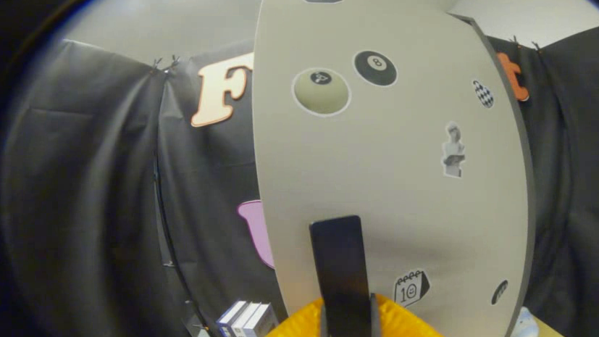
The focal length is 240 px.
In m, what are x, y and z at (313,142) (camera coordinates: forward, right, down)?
(0.141, 0.008, -0.018)

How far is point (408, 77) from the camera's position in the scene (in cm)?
15.7

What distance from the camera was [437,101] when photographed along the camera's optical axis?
0.155m

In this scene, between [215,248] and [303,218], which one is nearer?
[303,218]

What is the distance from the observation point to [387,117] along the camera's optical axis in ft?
0.488

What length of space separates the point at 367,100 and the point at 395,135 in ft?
0.109

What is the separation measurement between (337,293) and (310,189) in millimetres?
71

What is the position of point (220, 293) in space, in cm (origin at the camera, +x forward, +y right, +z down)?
(42.3, -18.6, 28.8)

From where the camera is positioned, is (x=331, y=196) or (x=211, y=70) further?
(x=211, y=70)

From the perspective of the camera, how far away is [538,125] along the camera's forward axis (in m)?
0.163

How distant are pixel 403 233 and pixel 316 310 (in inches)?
3.15

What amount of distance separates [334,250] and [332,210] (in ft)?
0.087

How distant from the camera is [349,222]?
0.419 feet

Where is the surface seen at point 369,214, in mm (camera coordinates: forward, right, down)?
(137, 42, 32)

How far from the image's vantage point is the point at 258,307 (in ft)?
0.534

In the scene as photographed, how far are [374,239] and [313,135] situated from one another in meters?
0.082

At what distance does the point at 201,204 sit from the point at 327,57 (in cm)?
38.6

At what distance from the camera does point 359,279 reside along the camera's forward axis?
0.396 ft

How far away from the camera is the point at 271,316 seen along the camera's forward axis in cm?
16.2

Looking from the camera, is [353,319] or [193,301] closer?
[353,319]

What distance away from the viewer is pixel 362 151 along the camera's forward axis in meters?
0.143
